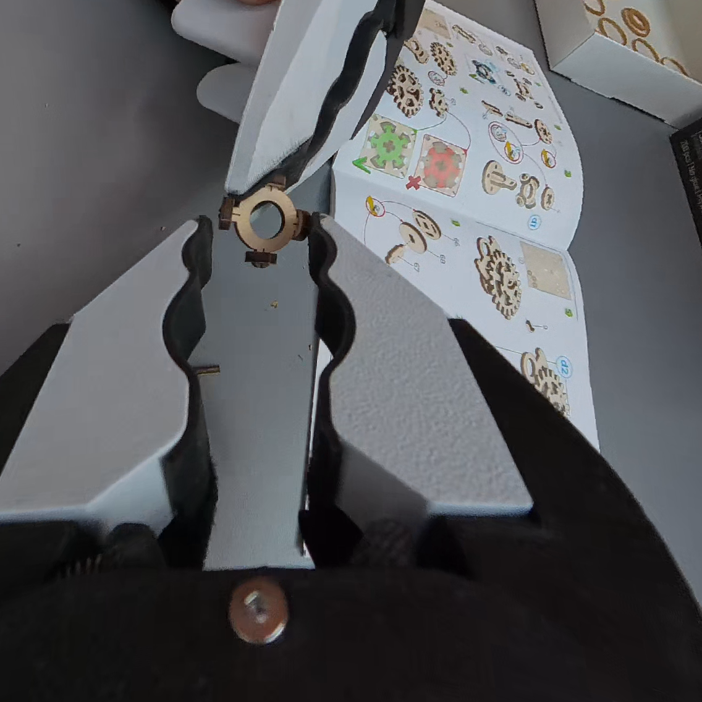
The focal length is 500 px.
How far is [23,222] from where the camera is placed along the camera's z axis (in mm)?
145

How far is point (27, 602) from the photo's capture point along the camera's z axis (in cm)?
5.1

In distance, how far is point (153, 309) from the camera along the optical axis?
0.09 metres

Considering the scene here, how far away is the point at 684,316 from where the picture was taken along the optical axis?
0.32 metres

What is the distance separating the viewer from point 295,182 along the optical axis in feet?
0.47

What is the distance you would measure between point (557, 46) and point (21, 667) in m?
0.40

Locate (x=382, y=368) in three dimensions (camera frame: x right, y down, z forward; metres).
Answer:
(0.004, 0.001, 0.087)

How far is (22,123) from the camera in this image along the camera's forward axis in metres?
0.15

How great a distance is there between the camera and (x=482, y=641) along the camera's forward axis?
5.7 centimetres

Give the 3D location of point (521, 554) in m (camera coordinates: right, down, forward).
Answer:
(0.019, 0.022, 0.068)

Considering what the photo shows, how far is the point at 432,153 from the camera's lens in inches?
9.19

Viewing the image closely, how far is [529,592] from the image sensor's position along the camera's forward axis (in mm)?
65

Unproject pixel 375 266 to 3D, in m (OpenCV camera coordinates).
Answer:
(0.005, -0.020, 0.111)
